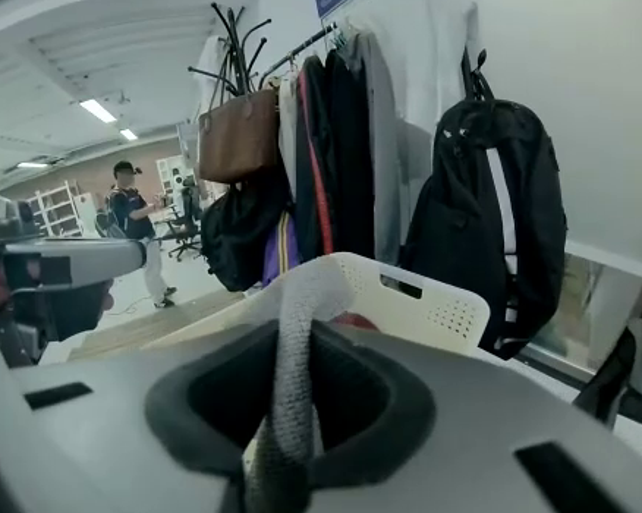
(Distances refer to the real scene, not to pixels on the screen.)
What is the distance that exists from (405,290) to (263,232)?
581 mm

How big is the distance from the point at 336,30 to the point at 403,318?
2.833ft

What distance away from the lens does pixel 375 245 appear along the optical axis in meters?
0.58

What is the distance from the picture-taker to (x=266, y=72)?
2.812 ft

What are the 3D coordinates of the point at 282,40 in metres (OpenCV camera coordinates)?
(-0.193, -1.236, 0.895)

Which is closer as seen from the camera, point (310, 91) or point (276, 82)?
point (310, 91)

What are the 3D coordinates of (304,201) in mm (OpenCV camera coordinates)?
(-51, -170, 669)

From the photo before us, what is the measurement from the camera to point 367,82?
47.1 cm

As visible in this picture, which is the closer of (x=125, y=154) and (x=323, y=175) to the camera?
(x=323, y=175)

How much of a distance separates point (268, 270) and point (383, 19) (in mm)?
930

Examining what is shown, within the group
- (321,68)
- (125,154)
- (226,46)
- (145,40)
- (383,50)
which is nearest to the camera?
(383,50)

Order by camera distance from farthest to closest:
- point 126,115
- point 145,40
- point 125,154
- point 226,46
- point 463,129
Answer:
point 125,154, point 126,115, point 145,40, point 226,46, point 463,129

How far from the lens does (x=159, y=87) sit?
83.56 inches

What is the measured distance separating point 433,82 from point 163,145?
18.571ft

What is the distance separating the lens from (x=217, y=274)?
0.92 meters

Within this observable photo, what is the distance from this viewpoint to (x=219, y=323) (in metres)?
0.28

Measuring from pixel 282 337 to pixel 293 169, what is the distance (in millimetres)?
674

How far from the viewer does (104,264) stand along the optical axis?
0.382 feet

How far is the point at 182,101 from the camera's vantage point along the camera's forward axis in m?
2.91

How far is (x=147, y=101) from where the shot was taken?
7.809ft

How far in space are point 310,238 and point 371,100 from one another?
43.8cm

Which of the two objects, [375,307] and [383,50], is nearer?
[375,307]

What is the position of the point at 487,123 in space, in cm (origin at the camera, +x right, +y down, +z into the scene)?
(36.9, -26.4, 37.0)
